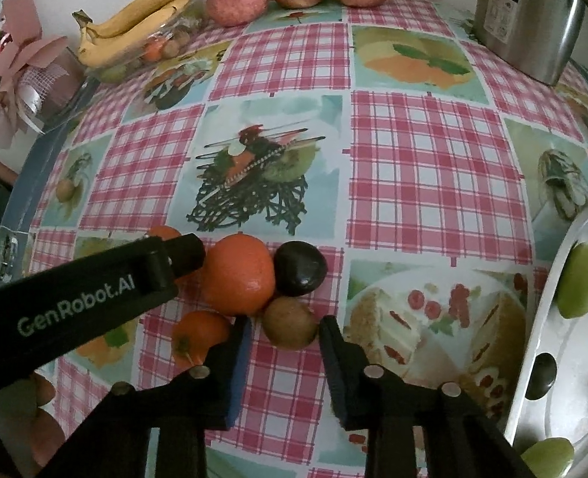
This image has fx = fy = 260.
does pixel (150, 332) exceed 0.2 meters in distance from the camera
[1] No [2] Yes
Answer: 1
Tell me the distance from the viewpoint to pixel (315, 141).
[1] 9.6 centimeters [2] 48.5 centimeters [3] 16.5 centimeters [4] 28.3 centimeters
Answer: 3
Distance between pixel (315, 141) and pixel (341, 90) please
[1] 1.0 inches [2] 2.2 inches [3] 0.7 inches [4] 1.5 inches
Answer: 2
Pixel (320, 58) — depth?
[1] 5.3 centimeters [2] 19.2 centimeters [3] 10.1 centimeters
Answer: 2
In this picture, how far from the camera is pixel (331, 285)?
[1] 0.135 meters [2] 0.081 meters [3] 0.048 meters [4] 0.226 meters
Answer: 1
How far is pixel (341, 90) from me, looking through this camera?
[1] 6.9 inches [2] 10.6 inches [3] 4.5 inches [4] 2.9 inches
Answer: 1
